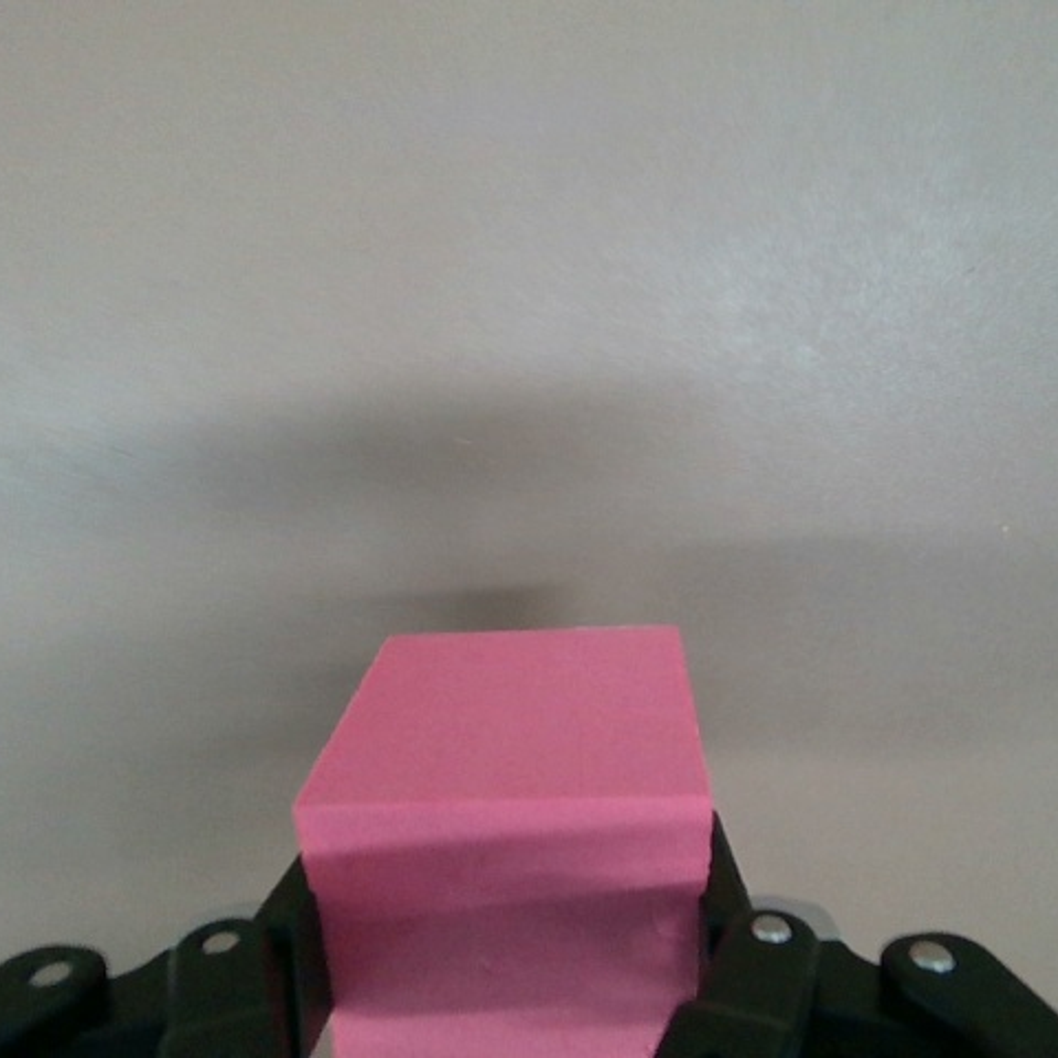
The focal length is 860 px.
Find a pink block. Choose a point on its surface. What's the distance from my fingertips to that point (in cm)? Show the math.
Where the fingertips would meet: pixel (522, 842), depth ≈ 16.4 cm
Pink block: pixel (501, 810), depth ≈ 11.7 cm
Forward = object depth - fingertip depth = 11.7 - 16.4 = -4.7 cm
Right of the fingertips ≈ 0.0 cm
Down from the fingertips ≈ -2.2 cm
Total distance = √(forward² + right² + down²) = √((-4.7)² + 0.0² + (-2.2)²) = 5.2 cm
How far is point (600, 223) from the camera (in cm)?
23.3
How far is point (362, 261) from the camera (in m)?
0.24
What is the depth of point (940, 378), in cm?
23.6
